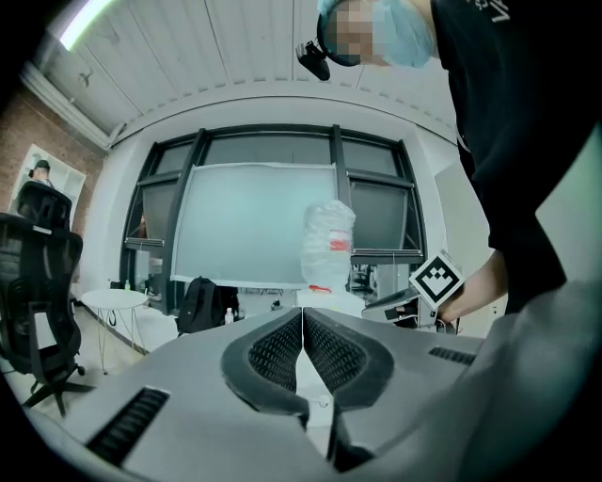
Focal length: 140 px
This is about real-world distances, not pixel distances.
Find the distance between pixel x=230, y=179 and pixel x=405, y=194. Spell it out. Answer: Two hundred twenty-seven centimetres.
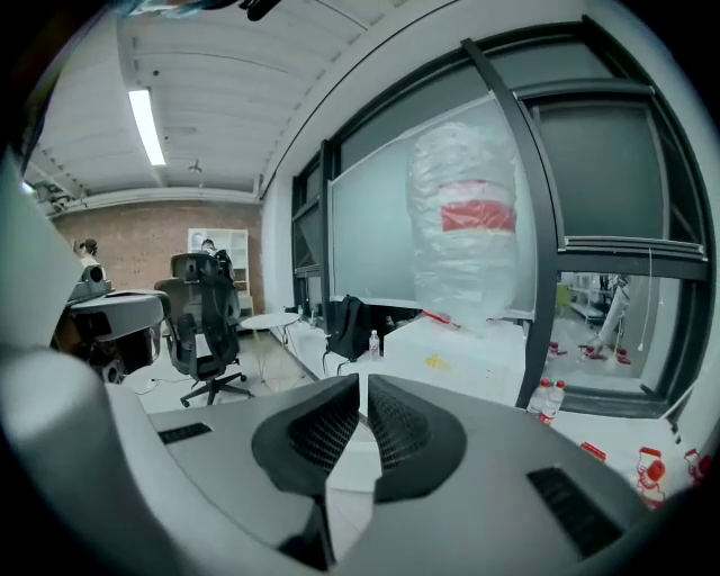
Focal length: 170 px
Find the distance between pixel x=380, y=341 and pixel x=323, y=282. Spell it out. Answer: Ninety-two centimetres.
